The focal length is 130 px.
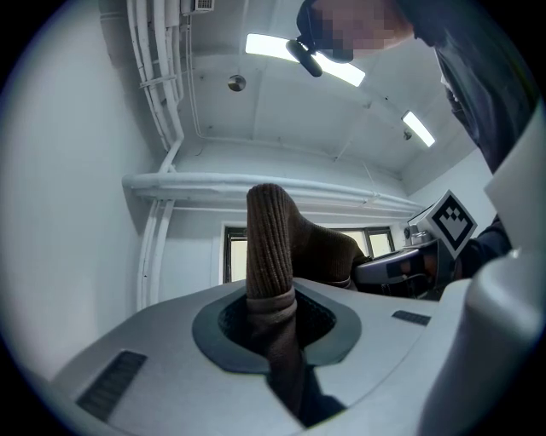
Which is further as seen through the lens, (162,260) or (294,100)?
(294,100)

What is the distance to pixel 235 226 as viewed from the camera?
5.857 ft

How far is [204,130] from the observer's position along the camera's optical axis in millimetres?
1777

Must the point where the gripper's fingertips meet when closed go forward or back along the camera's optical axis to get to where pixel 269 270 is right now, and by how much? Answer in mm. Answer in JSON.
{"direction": "back", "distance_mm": 32}

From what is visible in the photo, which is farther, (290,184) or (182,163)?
(182,163)

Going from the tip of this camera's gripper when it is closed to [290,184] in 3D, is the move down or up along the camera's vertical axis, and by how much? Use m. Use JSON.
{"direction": "up", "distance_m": 0.389}

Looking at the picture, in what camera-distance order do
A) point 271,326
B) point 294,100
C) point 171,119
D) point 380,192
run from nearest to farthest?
point 271,326
point 171,119
point 294,100
point 380,192

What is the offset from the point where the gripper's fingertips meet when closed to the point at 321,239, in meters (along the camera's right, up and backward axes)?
(0.042, 0.030, -0.018)

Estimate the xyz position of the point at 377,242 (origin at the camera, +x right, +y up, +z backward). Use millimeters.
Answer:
(2249, -540, -2314)

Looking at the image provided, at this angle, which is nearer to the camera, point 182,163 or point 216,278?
point 216,278

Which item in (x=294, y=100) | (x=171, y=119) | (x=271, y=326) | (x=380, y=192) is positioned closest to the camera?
(x=271, y=326)

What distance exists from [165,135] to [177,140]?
0.646 feet

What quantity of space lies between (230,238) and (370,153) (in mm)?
3290

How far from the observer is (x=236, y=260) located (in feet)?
6.070

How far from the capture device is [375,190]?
226.7 cm

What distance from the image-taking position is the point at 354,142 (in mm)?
2084

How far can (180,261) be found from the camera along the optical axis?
126.1 cm

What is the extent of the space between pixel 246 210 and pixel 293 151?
1375mm

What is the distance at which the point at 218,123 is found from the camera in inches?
67.59

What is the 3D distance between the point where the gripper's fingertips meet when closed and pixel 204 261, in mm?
1518

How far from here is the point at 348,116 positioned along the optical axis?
5.373 ft

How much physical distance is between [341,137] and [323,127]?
0.439m

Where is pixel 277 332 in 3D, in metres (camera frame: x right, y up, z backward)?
(0.003, -0.079, -0.070)

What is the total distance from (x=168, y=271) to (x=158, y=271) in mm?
191

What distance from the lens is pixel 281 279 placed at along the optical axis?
0.256 ft

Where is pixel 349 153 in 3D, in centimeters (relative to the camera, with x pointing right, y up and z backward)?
(160.6, 135.2, -233.0)

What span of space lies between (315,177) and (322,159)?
0.563 m
